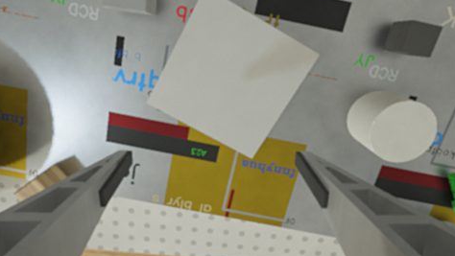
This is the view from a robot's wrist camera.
Along the tool axis, the cube located at (413, 38) sits beyond the tool tip by six centimetres.
To line the gripper up with the cube located at (413, 38), it needs to move thirteen centimetres right.
Along its own axes, the gripper should go toward the tile located at (230, 74) by one centimetre right and three centimetres up.
Measured against the cylinder located at (392, 126) and pixel (269, 126), the gripper tips sit closer to pixel (269, 126).
To point straight at the cube located at (413, 38), the robot's hand shifts in its camera picture up.
The horizontal and vertical correction to target pixel (306, 200) is eight centimetres right and eight centimetres down.
Along where the gripper points, the separation between its tips and pixel (306, 200) is eight centimetres.
